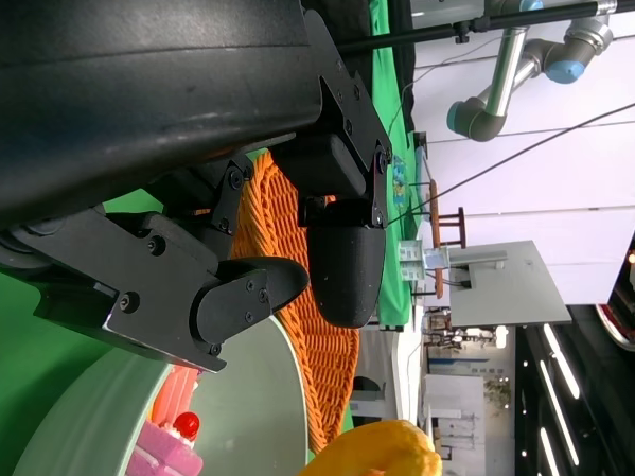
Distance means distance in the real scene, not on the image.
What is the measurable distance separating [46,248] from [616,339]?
17.983 feet

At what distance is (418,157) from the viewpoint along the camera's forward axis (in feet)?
5.39

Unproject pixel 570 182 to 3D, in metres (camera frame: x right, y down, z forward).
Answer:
(1.157, -0.251, 1.845)

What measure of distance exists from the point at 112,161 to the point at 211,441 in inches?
11.86

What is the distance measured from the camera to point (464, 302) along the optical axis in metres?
1.37

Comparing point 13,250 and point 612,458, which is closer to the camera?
point 13,250

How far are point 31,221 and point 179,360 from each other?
49mm

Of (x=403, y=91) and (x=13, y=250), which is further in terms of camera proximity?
(x=403, y=91)

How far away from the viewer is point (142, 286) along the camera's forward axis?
0.09 m

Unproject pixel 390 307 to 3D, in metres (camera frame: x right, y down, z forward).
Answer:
(0.176, 0.168, 0.998)

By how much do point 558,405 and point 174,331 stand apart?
243.21 inches

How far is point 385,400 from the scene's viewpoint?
119.5 centimetres

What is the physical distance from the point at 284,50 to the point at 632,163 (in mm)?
2205

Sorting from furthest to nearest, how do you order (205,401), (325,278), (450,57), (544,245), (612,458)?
(612,458) → (544,245) → (450,57) → (205,401) → (325,278)

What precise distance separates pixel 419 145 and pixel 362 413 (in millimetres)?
1025

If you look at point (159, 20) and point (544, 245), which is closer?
point (159, 20)

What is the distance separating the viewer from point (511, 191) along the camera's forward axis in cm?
192.4

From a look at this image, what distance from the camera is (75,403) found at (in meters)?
0.18

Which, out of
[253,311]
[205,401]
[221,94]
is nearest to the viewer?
[221,94]

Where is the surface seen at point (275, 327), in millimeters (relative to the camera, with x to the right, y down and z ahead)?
(-27, 57, 268)

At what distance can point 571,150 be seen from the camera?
1.81 m

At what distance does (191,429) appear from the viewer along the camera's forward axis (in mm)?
229

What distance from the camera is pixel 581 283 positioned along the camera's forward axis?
2.16 m
